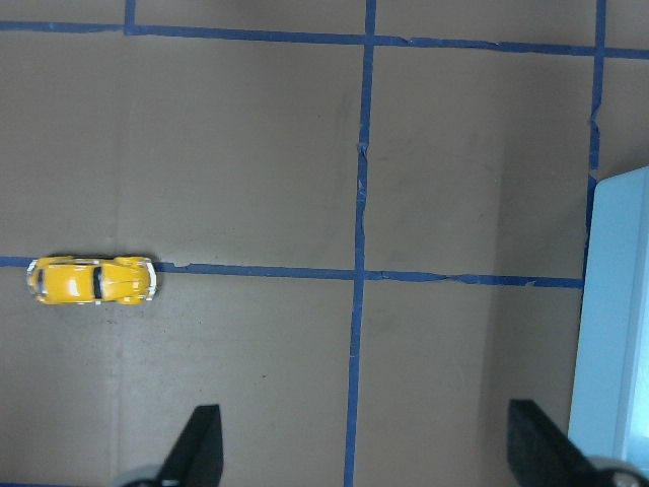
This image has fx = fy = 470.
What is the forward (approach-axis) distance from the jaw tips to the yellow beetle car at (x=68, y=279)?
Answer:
Roughly 11.6 inches ahead of the tips.
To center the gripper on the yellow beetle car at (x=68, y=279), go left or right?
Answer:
Hmm, left.
